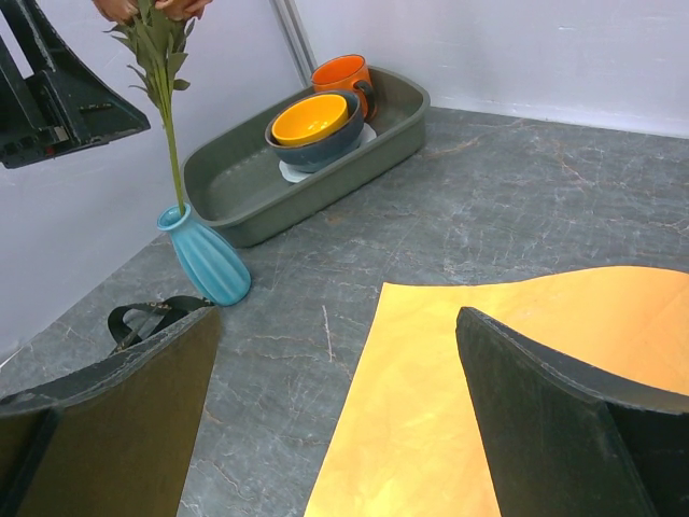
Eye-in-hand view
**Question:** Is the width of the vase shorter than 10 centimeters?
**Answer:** Yes.

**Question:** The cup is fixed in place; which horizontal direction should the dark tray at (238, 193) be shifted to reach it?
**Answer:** Right.

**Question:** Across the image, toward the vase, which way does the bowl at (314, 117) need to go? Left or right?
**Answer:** Left.

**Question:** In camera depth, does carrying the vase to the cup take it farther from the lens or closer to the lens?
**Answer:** Farther.

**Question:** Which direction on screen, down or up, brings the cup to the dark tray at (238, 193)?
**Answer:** Down.

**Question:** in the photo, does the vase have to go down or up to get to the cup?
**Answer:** Up.

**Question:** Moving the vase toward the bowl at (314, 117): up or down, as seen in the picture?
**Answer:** Up.

